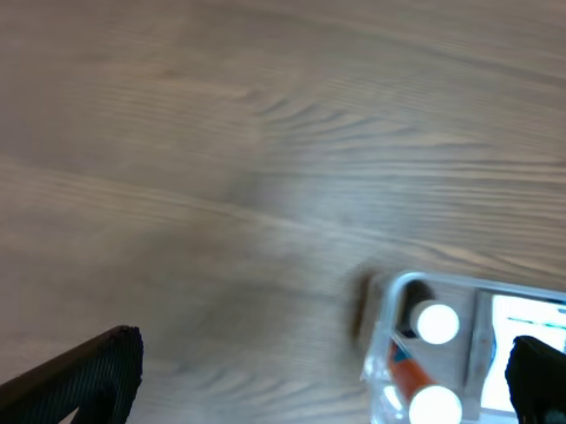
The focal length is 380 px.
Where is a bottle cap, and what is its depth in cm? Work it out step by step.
Location: (435, 323)
Edge pixels: (410, 322), (459, 322)
Apparent size = 459 - 410 = 49 px
Actual size: about 3.6 cm
Depth = focal length * actual size / apparent size = 380 * 3.6 / 49 = 27.9 cm
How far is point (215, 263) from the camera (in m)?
0.38
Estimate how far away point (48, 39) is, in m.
0.37
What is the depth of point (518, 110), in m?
0.43
